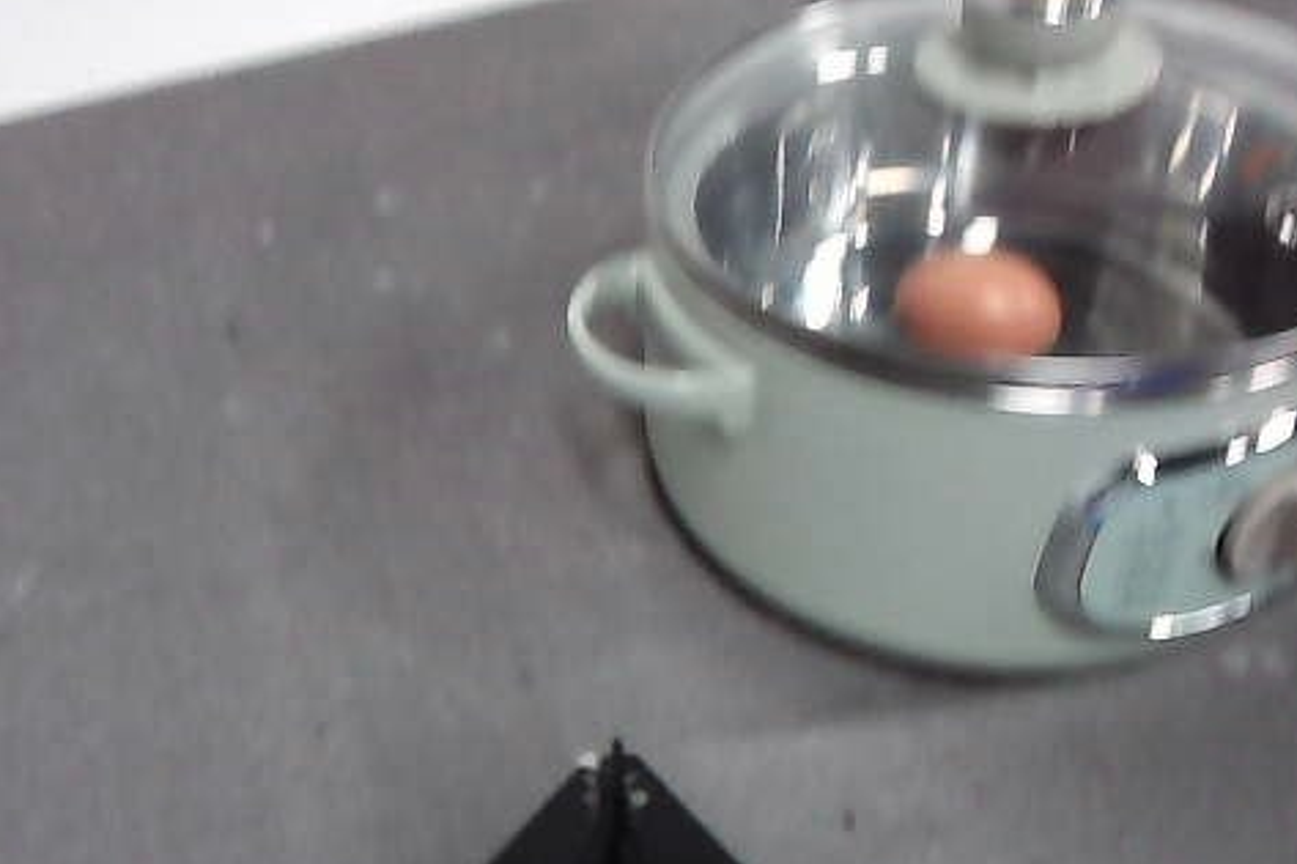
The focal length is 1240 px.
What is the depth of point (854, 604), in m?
0.389
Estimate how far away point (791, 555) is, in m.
0.392
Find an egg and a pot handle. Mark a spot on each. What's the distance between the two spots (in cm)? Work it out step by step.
Egg: at (966, 305), depth ~ 42.9 cm
Pot handle: at (711, 388), depth ~ 35.5 cm
Gap across the image ~ 10.0 cm
Depth gap = 42.9 - 35.5 = 7.4 cm
Total distance = sqrt(gap across the image**2 + depth gap**2) = sqrt(10.0**2 + 7.4**2) = 12.4 cm
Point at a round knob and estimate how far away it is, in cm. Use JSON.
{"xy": [1284, 530], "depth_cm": 33.3}
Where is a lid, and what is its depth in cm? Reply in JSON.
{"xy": [1229, 196], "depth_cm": 41.9}
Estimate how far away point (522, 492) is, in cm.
50.1
